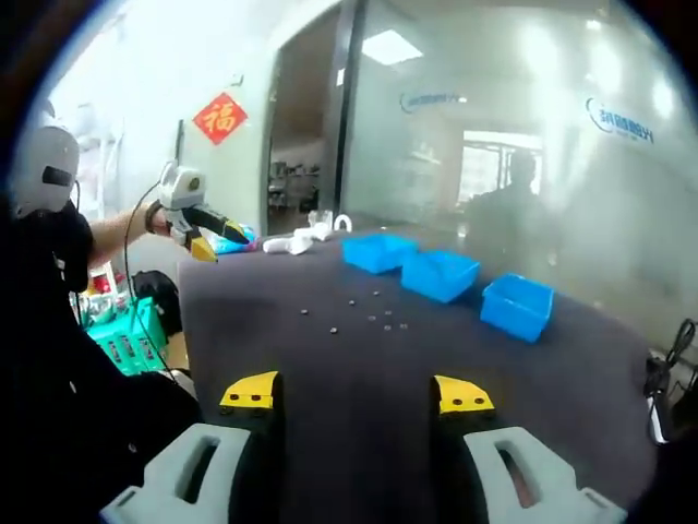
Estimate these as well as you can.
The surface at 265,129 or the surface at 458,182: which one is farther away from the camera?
the surface at 265,129
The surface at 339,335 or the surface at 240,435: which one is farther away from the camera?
the surface at 339,335
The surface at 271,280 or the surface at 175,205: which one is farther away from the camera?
the surface at 271,280
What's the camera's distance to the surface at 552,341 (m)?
0.269 metres
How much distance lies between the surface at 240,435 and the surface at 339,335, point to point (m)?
0.236 metres
